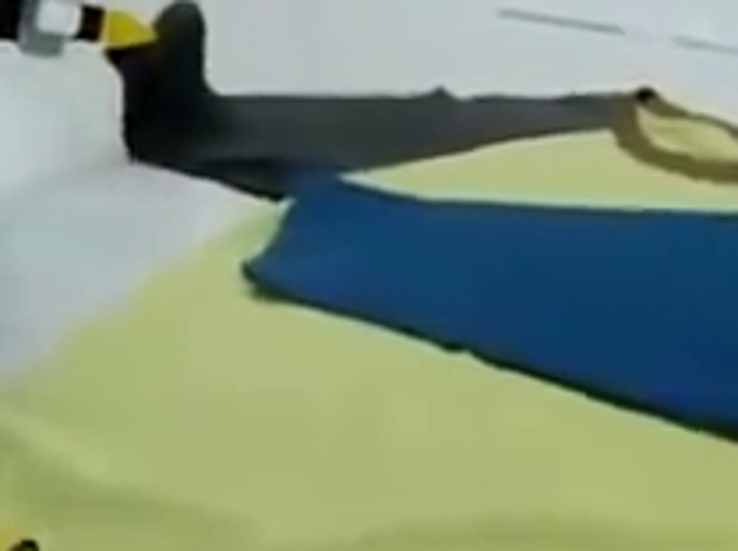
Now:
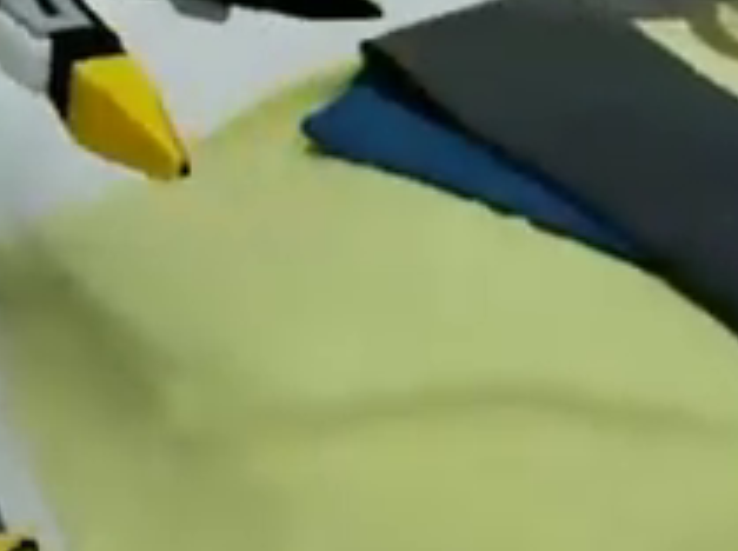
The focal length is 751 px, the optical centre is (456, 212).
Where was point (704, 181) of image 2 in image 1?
[640, 300]
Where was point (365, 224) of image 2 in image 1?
[316, 367]
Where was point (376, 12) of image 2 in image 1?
moved
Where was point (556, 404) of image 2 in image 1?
[521, 536]
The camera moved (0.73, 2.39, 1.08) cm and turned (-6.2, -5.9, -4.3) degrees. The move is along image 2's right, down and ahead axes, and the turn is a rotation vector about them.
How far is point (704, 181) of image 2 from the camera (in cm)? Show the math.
Same point in image 1: (640, 300)
Lens distortion: too large to triangulate
Depth by eye ≈ 29.7 cm
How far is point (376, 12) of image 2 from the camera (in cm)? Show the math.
Same point in image 1: it moved, so can't triangulate
Depth by eye ≈ 30.6 cm
